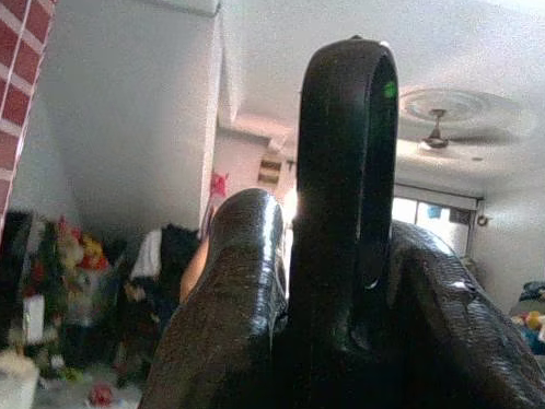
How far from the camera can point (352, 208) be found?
0.221 ft

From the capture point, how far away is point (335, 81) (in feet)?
0.235

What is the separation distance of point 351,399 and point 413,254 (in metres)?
0.024

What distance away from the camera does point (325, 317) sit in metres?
0.067

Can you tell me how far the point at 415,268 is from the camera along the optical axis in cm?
6.9

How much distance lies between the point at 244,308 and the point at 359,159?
0.028 meters

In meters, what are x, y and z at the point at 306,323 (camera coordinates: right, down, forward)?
(0.005, 0.018, 0.067)

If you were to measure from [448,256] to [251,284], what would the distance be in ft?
0.108

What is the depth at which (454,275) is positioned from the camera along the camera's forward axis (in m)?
0.068

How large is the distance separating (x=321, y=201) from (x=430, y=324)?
24 millimetres

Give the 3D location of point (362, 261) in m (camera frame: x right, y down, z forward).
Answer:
(0.014, 0.009, 0.068)

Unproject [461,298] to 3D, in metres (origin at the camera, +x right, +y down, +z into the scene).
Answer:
(0.027, 0.013, 0.063)

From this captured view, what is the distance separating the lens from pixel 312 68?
0.259 feet

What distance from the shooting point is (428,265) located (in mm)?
68

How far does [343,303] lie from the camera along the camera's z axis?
6.7 cm

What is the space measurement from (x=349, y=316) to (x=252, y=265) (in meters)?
0.018

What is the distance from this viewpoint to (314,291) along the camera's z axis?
0.068 meters
